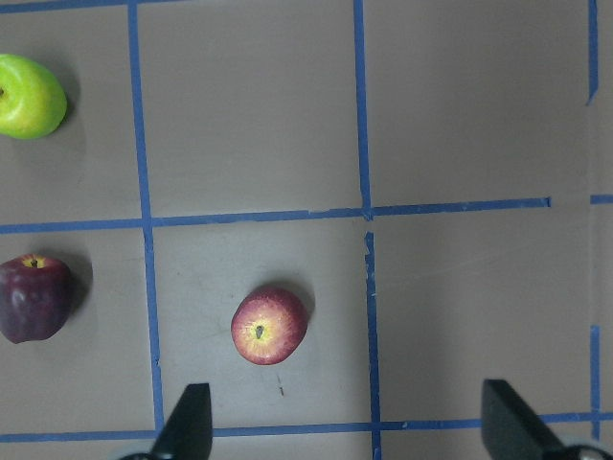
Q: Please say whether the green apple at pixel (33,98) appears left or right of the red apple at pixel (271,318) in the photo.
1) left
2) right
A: 1) left
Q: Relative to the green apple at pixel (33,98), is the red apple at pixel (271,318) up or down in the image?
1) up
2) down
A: 2) down
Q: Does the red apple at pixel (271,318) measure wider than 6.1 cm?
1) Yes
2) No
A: 1) Yes
